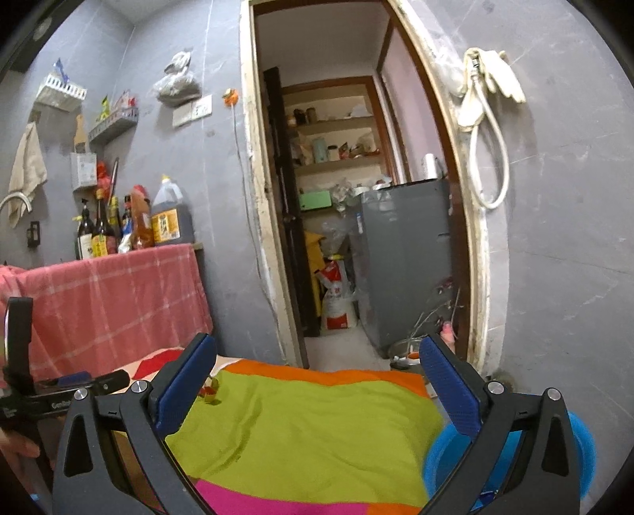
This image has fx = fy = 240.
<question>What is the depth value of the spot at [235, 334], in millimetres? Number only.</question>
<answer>789</answer>
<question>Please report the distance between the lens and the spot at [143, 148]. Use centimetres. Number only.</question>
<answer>72.0</answer>
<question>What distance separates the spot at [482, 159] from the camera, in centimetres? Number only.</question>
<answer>64.1</answer>
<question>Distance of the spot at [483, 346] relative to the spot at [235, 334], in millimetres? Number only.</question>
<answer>939</answer>
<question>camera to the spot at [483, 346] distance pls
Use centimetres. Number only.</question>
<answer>74.7</answer>
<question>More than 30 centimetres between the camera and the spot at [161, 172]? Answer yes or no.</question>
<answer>yes</answer>
